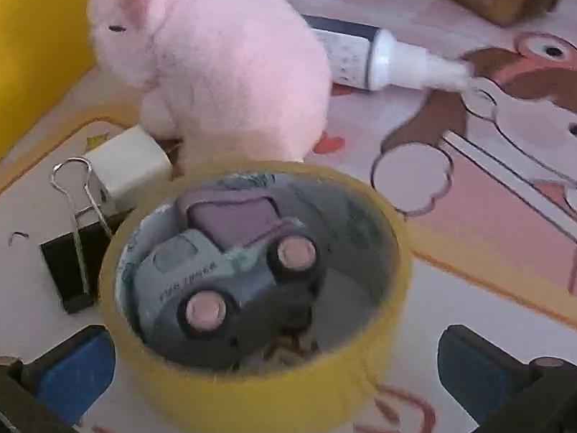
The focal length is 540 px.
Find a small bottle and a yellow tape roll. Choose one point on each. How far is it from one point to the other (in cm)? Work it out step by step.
Small bottle: pixel (387, 61), depth ≈ 25.1 cm
Yellow tape roll: pixel (265, 402), depth ≈ 13.0 cm
Gap across the image ≈ 13.3 cm
Depth gap = 25.1 - 13.0 = 12.1 cm
Total distance = sqrt(gap across the image^2 + depth gap^2) = sqrt(13.3^2 + 12.1^2) = 18.0 cm
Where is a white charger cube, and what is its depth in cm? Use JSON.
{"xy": [129, 165], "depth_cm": 20.2}
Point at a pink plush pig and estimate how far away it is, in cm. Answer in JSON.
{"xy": [222, 64], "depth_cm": 18.2}
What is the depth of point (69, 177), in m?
0.239
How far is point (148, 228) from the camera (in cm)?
16.2
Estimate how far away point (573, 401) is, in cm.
7.3
